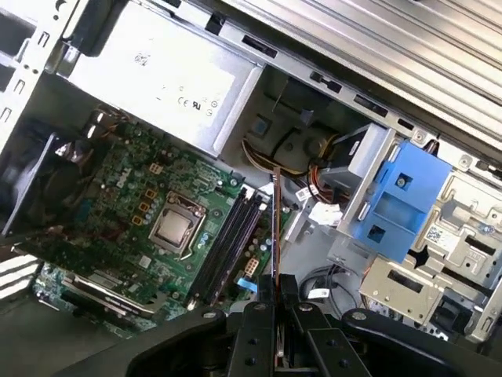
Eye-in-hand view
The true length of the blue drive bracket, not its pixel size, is 0.08 metres.
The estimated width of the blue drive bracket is 0.05 metres.
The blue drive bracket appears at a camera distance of 0.23 metres.
